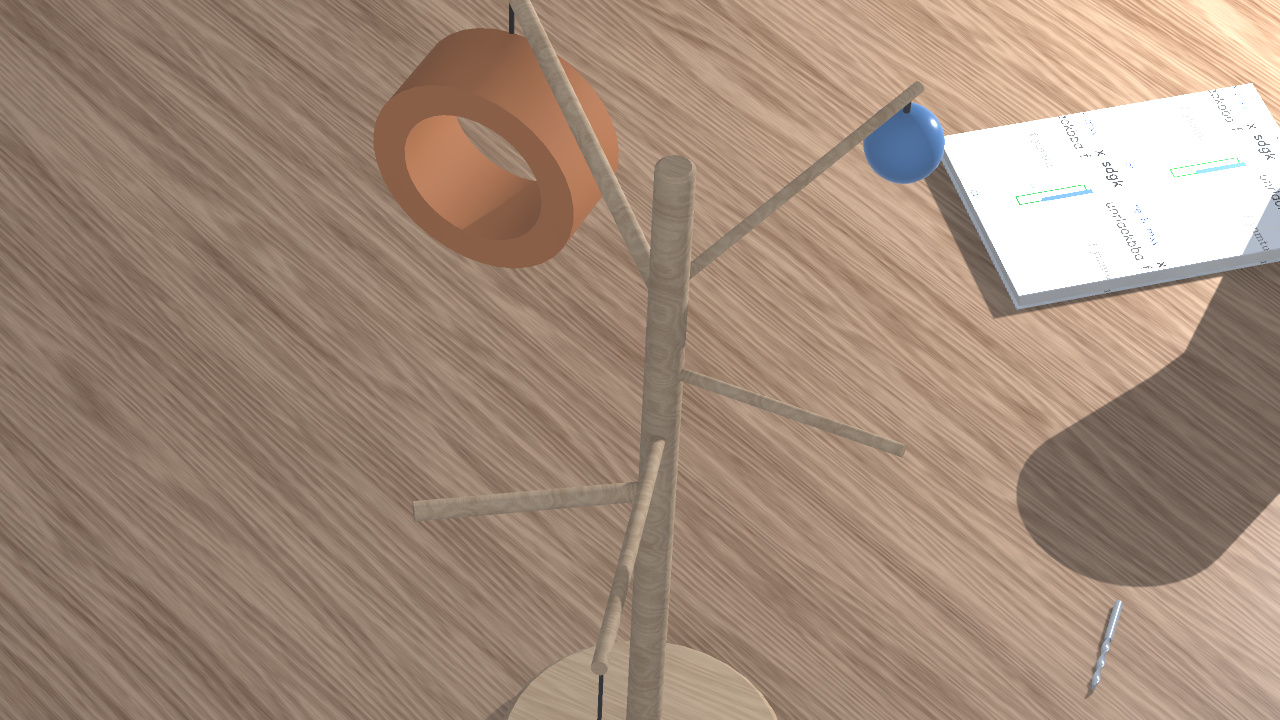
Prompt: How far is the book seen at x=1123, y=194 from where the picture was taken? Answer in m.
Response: 2.18 meters.

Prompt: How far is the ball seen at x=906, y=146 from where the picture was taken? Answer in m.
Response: 1.68 meters.

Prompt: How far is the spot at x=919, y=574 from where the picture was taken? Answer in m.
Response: 1.97 meters.

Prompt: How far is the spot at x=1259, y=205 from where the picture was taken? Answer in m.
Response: 2.17 meters.

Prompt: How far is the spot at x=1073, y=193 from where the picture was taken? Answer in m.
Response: 2.17 meters.

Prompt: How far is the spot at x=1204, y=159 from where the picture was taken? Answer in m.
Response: 2.20 meters.

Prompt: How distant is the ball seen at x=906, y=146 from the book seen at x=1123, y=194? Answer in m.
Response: 0.53 meters.

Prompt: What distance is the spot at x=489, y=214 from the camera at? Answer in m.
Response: 1.74 meters.

